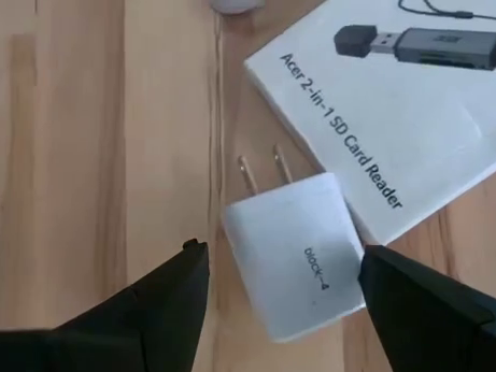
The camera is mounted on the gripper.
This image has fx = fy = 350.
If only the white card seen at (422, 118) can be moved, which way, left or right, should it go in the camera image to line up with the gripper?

Left.

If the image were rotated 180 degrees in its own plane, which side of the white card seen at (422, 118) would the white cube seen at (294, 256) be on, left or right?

Right.

